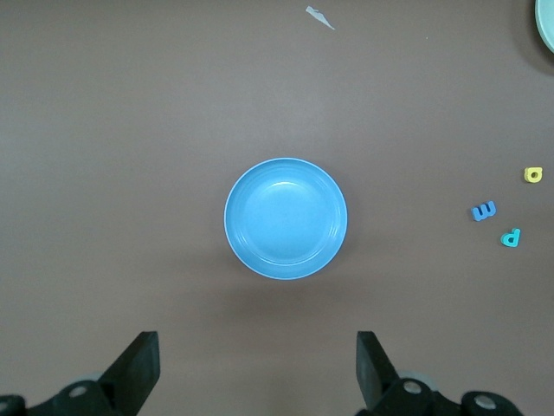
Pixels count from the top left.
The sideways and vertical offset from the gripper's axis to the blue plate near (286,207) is 20 mm right and 35 mm up.
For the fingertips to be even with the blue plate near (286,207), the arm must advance 395 mm.
